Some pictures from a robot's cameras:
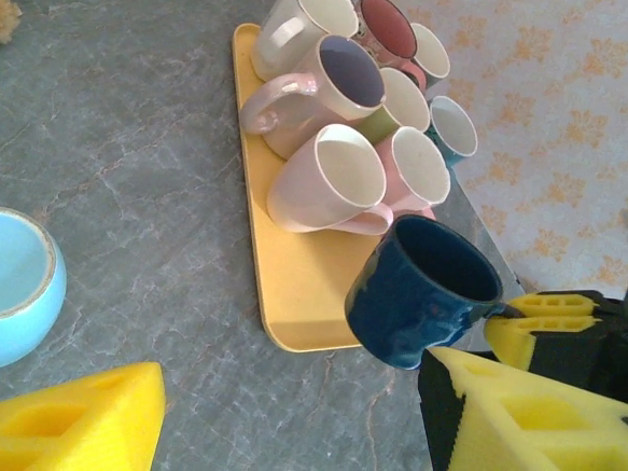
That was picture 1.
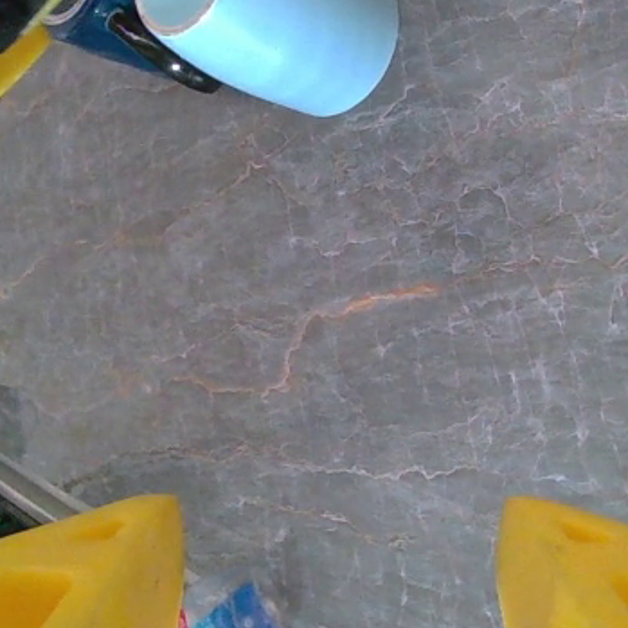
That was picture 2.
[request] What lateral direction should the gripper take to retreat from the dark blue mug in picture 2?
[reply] right
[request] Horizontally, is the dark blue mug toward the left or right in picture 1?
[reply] right
